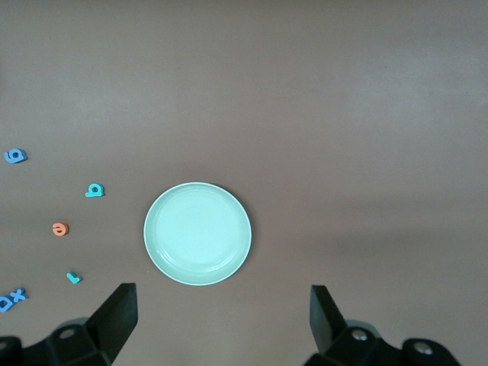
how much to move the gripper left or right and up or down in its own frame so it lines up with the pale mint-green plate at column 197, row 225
0.079 m to the left and 0.065 m down.
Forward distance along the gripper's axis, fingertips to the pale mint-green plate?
0.396 m.
